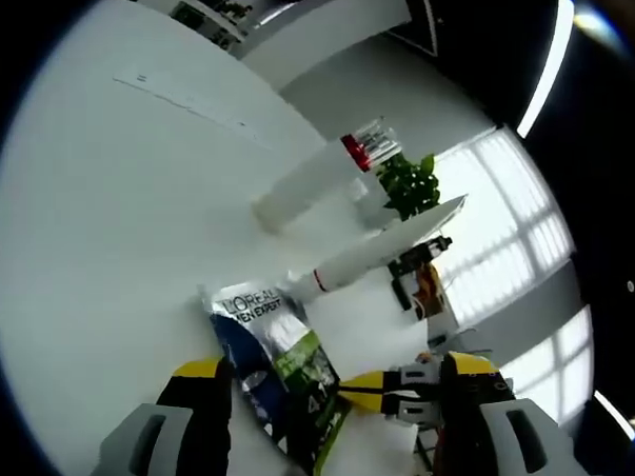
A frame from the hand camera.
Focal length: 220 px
The estimated depth of the spot at pixel (334,82) from the camera is 258.7cm.
Seen from the camera, of the spot at pixel (504,144) and the spot at pixel (205,253) the further one is the spot at pixel (504,144).
Straight-line distance, the spot at pixel (205,253) to the spot at pixel (269,237): 9.3cm.
Seen from the camera, the spot at pixel (409,100) lies at a depth of 215.0cm.
